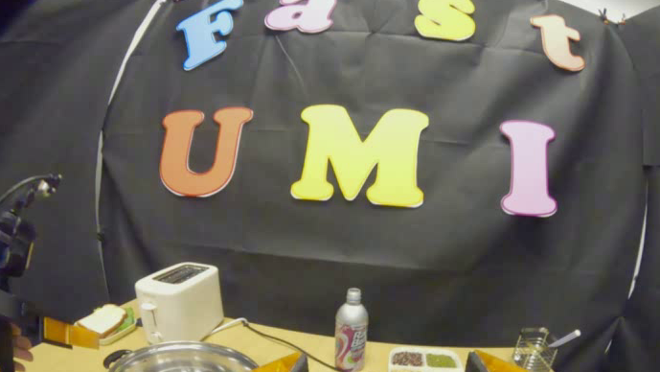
<question>Let me check the distance from the pot at (179, 371) to pixel (531, 217). Report lengths in meters.</question>
<answer>0.945 metres</answer>
<question>Tell me how much more distant pixel (414, 166) is than the pot at (179, 371). Report lengths in meters.</question>
<answer>0.396 metres</answer>
<question>I want to know how far pixel (469, 279) is from the camera. Report lengths in meters.</question>
<answer>0.737 metres</answer>
<question>What is the true 3D distance from pixel (424, 205) to pixel (606, 327)? Report lengths in meters.</question>
<answer>0.782 metres</answer>
<question>Going by depth from the camera, is pixel (531, 217) the nearer one relative to pixel (182, 172)? Write 1 for yes and 0 for no.</question>
<answer>1</answer>
<question>How far does the camera sit from pixel (606, 327)? Report lengths in meters.</question>
<answer>0.576 metres</answer>
